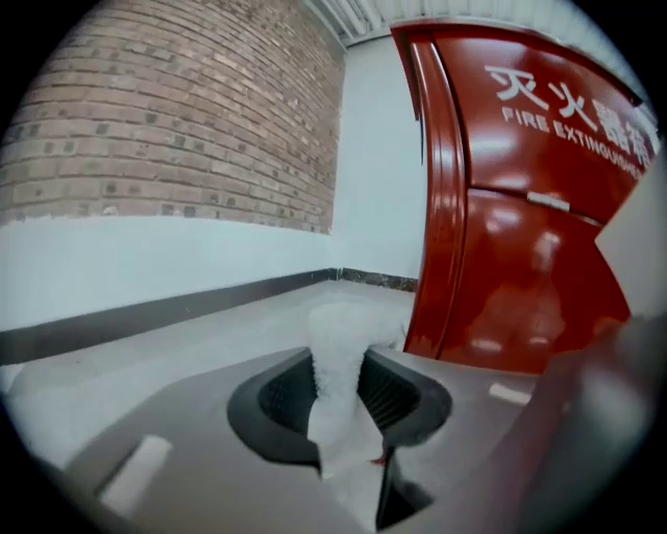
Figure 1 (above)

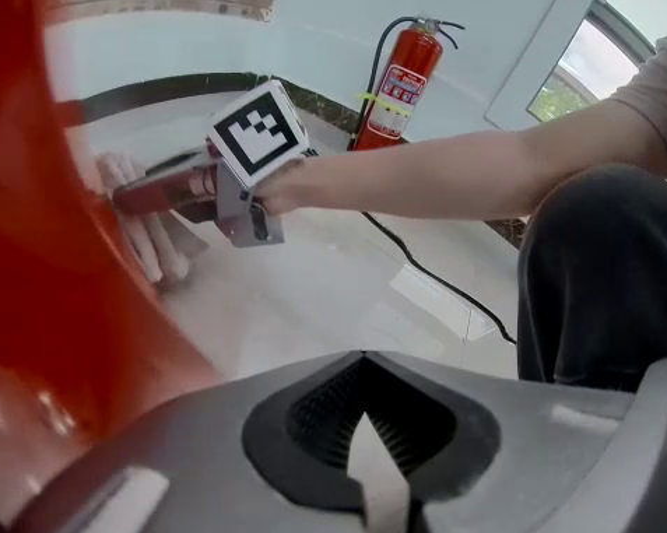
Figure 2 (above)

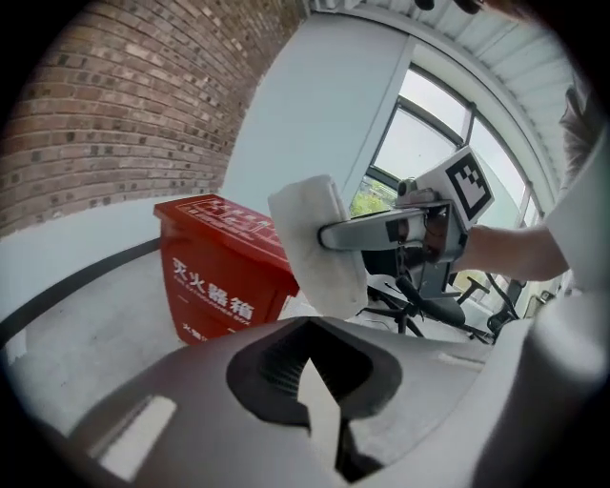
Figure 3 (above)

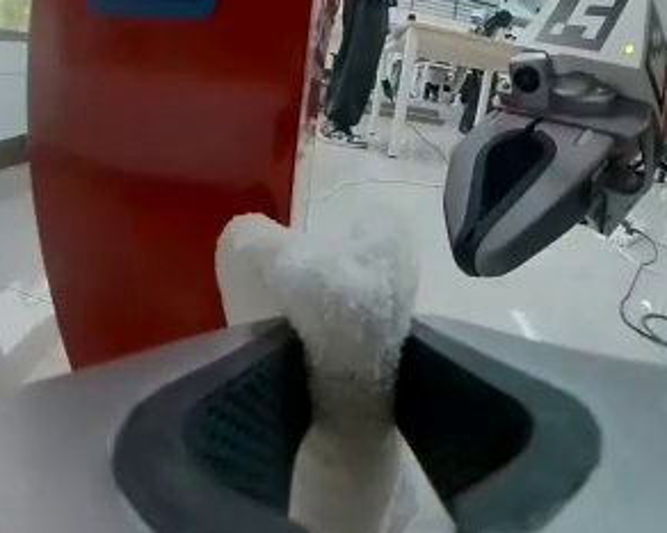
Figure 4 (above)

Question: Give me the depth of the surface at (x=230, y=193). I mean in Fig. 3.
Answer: Approximately 122.6 cm.

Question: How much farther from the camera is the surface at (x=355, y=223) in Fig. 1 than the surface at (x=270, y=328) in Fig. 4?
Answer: 104.7 cm.

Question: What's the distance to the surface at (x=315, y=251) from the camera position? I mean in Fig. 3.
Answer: Approximately 15.5 cm.

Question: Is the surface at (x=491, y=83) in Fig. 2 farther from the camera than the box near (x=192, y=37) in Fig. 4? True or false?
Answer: True.

